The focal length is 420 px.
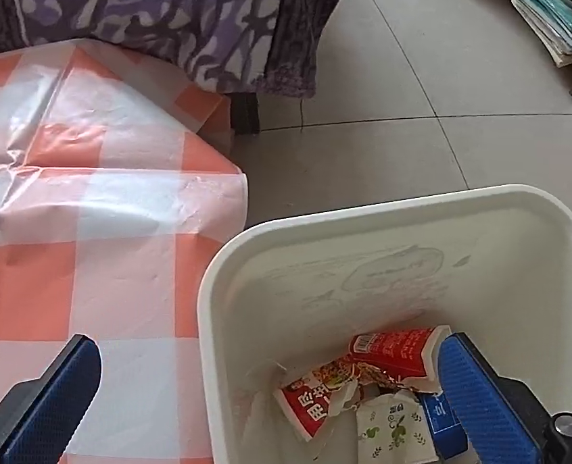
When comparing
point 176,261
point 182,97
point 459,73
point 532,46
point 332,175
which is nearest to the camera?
point 176,261

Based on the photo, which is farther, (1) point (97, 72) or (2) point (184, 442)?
(1) point (97, 72)

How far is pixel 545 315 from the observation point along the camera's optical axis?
0.784 ft

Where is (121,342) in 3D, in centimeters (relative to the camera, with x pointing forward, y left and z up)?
(18.3, 7.8, -5.3)

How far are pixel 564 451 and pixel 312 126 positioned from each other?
572mm

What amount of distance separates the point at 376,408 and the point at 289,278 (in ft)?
0.670

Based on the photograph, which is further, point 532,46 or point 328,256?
point 532,46

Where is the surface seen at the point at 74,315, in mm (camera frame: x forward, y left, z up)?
(189, 106, -43)

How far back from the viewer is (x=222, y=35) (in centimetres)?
34.4

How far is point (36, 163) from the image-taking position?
243 millimetres

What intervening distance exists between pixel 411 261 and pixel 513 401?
190mm

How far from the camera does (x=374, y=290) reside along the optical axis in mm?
294

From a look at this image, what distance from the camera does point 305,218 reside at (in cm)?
21.1

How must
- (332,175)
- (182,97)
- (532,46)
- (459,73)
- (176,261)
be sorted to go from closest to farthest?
(176,261)
(182,97)
(332,175)
(459,73)
(532,46)

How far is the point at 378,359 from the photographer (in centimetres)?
36.4

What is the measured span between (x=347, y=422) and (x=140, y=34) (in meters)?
0.432

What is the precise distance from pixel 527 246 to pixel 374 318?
14.8 cm

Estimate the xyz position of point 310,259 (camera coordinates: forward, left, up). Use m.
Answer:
(0.232, -0.014, -0.015)

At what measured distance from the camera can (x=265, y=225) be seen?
210mm

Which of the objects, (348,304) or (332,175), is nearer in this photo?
(348,304)

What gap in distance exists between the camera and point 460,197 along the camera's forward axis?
21.7 centimetres

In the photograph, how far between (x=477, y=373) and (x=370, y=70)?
2.152 feet

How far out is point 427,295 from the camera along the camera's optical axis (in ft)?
1.063
